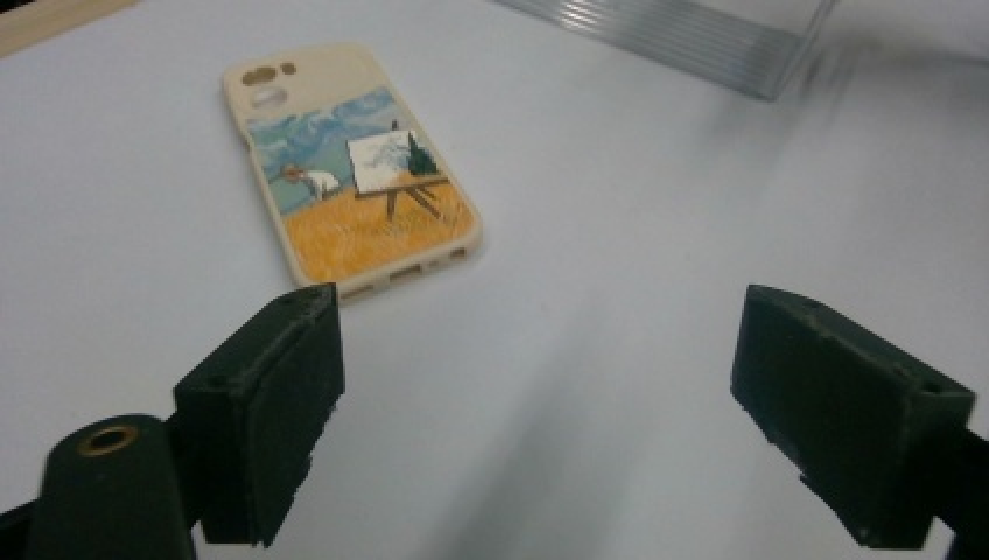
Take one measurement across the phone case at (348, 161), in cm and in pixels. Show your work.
Real span ≈ 7.9 cm
Endpoints: (264, 194), (423, 133)
Span in the image = √((423 - 264)² + (194 - 133)²) = 170 px
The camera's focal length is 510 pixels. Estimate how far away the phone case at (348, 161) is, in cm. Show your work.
Depth = focal length × real span / span in the image = 510 × 7.9 / 170 = 23.7 cm
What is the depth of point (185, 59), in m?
0.291
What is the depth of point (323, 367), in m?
0.083
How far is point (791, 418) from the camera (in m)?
0.082
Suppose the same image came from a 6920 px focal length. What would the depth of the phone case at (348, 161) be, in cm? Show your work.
Depth = focal length × real span / span in the image = 6920 × 7.9 / 170 = 321.6 cm
